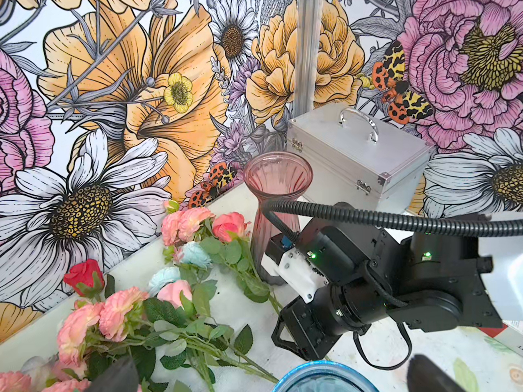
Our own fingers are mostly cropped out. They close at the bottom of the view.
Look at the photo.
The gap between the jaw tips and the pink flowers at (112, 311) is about 37.7 cm.
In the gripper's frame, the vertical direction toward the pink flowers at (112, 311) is down.
